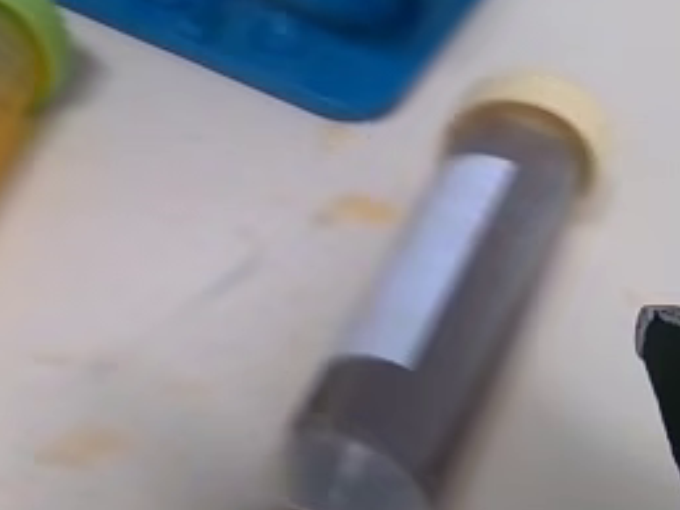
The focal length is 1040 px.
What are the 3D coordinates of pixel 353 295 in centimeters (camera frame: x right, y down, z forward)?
(0.2, 0.8, 21.6)

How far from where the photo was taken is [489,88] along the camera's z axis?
234 millimetres

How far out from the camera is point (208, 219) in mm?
223

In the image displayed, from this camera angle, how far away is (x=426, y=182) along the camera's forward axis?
0.798 ft

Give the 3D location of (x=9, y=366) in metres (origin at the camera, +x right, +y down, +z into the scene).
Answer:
(-0.062, 0.021, 0.187)

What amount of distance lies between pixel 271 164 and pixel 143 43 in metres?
0.053

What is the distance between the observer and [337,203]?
9.20 inches

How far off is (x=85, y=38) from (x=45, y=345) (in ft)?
0.329

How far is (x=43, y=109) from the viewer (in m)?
0.238

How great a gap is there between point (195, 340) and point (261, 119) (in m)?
0.071

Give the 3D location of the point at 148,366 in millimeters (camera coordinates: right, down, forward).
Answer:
(-37, 21, 194)

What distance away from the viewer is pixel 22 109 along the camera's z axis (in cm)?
22.3

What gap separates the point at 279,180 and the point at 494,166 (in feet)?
0.166

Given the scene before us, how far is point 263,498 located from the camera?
17.9 centimetres

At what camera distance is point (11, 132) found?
219 mm

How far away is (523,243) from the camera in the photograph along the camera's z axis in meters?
0.202
